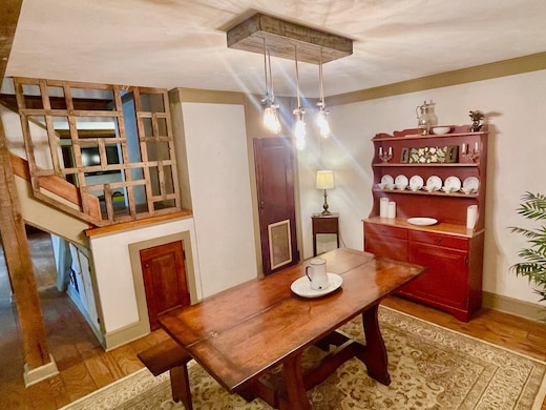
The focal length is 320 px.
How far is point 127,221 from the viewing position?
3139 mm

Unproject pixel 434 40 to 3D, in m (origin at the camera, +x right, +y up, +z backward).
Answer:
(1.09, 1.11, -2.07)

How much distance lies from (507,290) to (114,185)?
392 cm

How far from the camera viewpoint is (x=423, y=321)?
10.1 feet

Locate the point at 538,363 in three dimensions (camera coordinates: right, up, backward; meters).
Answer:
(2.03, -1.20, -2.38)

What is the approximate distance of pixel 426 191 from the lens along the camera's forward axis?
11.2 ft

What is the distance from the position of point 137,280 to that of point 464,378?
2.92 metres

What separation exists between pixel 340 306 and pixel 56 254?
4481 mm

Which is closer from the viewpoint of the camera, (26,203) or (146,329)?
(26,203)

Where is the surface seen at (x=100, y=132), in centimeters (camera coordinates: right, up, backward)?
(-357, 150, -666)

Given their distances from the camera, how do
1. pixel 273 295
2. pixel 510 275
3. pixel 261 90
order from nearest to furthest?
pixel 273 295, pixel 510 275, pixel 261 90

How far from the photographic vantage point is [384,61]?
8.48 ft

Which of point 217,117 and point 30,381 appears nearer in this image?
point 30,381

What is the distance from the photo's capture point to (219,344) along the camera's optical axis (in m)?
1.67

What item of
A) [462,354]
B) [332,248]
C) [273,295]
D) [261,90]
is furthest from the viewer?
[332,248]

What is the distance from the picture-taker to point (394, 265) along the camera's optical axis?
96.1 inches

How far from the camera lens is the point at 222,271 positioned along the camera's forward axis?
3783 mm

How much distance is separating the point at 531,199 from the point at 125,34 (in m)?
3.36

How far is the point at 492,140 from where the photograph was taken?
2969mm

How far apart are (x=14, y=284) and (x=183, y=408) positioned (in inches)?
63.6

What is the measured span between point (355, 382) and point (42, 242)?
7.32 meters

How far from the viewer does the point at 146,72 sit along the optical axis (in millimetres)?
2574

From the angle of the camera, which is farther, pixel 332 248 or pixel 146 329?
pixel 332 248
